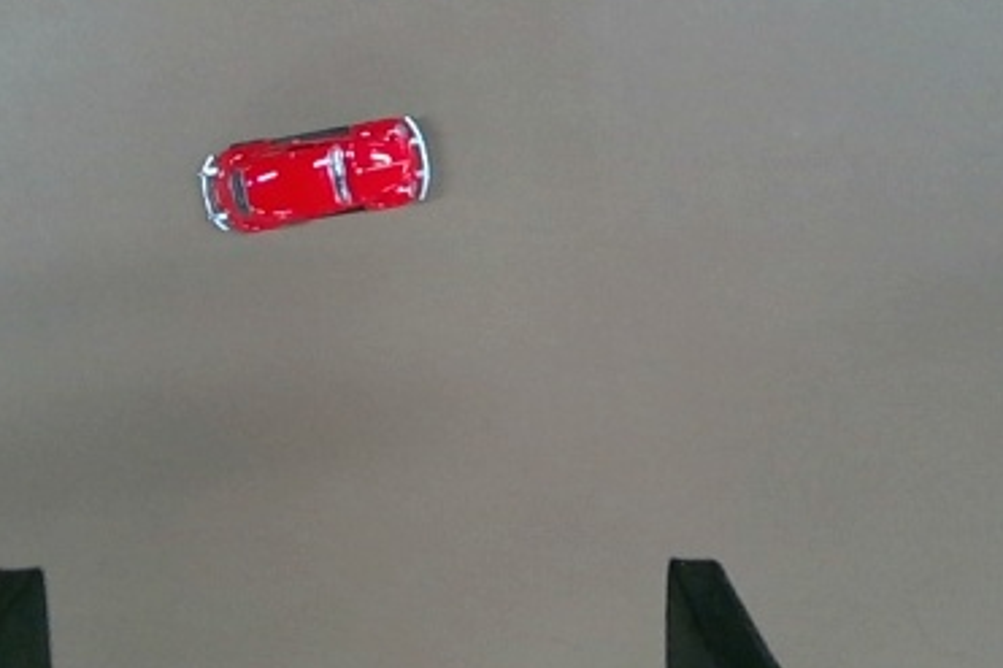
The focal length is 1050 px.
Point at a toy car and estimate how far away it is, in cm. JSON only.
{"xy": [371, 163], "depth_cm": 52.0}
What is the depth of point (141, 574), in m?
0.587
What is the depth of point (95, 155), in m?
0.552
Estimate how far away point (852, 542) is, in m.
0.565
